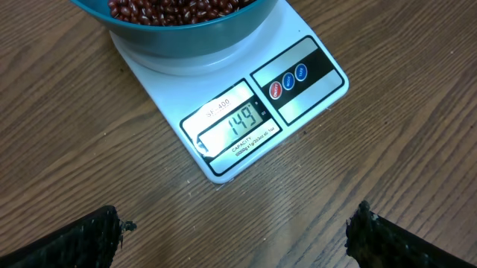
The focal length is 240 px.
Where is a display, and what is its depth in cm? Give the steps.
Pixel: (244, 119)
Edge pixels: (205, 147), (256, 110)
Size in pixels = sqrt((256 - 205)^2 + (147 - 110)^2) = 63 px
Actual size: about 5.3 cm
Distance from the camera = focal length * actual size / size in pixels = 240 * 5.3 / 63 = 20.2 cm
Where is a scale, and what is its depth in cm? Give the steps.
Pixel: (237, 96)
Edge pixels: (162, 112), (298, 15)
Size in pixels = sqrt((298 - 162)^2 + (112 - 15)^2) = 167 px
Actual size: about 14.9 cm
Distance from the camera = focal length * actual size / size in pixels = 240 * 14.9 / 167 = 21.4 cm
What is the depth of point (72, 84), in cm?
22.6
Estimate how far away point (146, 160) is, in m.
0.212
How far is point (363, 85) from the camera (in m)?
0.231
